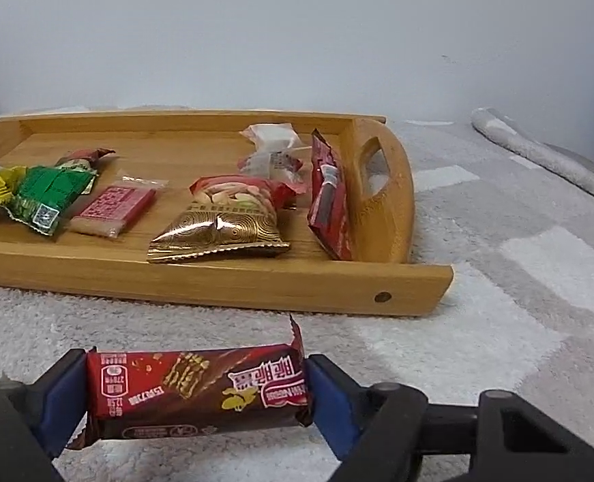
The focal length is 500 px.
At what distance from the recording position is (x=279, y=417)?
132 millimetres

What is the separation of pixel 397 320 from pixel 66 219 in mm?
206

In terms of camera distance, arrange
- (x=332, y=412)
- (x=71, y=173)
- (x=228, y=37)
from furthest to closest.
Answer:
(x=228, y=37) > (x=71, y=173) > (x=332, y=412)

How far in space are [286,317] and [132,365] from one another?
0.391ft

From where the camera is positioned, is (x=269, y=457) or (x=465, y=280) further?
(x=465, y=280)

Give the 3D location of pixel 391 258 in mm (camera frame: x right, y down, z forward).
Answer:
(46, 8, 242)

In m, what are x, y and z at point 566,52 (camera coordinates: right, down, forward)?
(0.369, -0.242, 0.575)

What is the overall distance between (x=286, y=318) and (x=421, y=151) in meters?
0.283

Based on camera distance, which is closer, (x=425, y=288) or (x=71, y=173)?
(x=425, y=288)

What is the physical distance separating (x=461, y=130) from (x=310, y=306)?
0.419 m

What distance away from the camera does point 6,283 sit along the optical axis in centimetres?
24.1

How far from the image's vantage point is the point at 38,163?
1.252 ft

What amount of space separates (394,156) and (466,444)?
0.246 meters

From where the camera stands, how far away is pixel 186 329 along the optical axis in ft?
0.754

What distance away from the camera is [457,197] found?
0.373 metres

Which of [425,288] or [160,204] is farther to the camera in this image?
[160,204]

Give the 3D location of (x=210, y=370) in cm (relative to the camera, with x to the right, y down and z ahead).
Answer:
(-2.3, 3.5, 13.2)

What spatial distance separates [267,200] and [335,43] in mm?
418

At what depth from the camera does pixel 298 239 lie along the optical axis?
265 millimetres

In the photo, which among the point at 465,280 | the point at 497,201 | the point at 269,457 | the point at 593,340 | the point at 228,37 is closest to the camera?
the point at 269,457

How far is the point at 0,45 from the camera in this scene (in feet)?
2.008

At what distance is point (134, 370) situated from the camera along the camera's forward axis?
12.6 centimetres

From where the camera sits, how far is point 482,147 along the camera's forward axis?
50.3 centimetres
